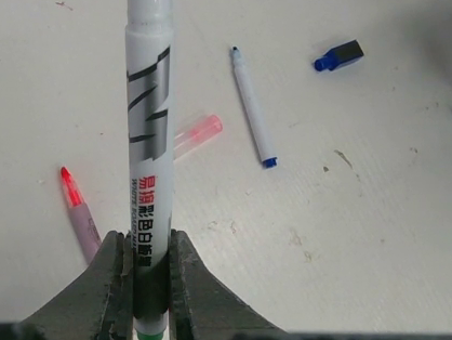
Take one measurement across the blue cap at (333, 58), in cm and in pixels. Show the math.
True span ≈ 3.4 cm
Edges: (314, 65), (360, 49)
Apparent span = √((360 - 314)² + (65 - 49)²) = 49 px
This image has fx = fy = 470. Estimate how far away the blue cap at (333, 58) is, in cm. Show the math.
Depth = focal length × true span / apparent span = 470 × 3.4 / 49 = 32.6 cm
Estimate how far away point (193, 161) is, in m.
0.302
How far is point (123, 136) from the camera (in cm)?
29.8
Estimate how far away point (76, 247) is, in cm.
27.9
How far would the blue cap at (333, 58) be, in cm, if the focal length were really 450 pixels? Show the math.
Depth = focal length × true span / apparent span = 450 × 3.4 / 49 = 31.2 cm
